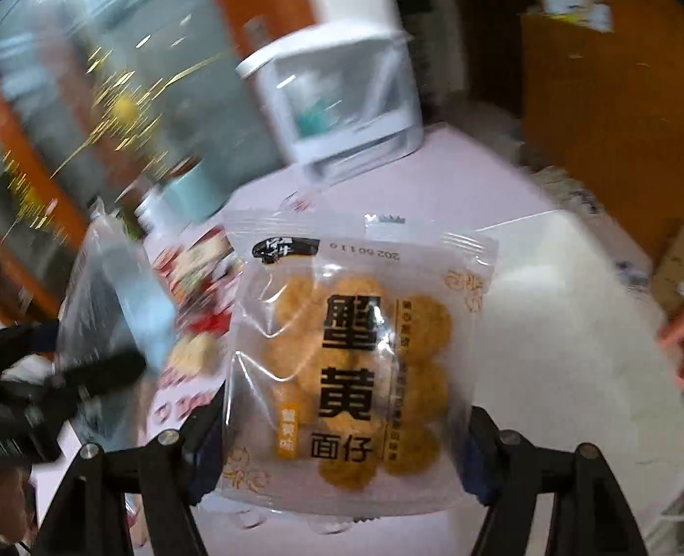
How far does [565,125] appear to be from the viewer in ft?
4.230

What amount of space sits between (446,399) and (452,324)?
0.023 m

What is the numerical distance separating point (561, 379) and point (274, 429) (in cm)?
31.0

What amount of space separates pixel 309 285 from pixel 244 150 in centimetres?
71.9

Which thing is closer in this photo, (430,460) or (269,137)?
(430,460)

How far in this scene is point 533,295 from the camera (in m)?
0.316

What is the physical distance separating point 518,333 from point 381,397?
11.31 inches

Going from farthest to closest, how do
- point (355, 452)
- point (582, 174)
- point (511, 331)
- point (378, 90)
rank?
point (582, 174)
point (378, 90)
point (511, 331)
point (355, 452)

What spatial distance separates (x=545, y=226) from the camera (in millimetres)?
310

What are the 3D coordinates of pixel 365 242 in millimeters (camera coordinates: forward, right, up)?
(103, 8, 12)

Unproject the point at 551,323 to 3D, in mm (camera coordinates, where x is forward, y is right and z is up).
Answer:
(287, 246, -49)

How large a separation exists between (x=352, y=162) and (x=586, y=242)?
1.448 feet

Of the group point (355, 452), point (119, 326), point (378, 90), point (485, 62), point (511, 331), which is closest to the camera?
point (355, 452)

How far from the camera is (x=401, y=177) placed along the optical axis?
1.783ft

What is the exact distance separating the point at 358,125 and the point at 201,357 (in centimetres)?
46.1

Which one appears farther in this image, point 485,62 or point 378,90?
point 485,62

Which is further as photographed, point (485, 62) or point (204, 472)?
point (485, 62)

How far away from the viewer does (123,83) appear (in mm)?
447

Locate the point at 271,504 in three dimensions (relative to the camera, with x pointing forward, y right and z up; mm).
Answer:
(69, -21, -67)

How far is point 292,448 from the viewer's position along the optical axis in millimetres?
75

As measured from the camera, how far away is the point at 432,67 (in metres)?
2.343

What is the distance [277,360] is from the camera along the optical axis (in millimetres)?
85

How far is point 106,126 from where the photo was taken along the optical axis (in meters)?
0.499
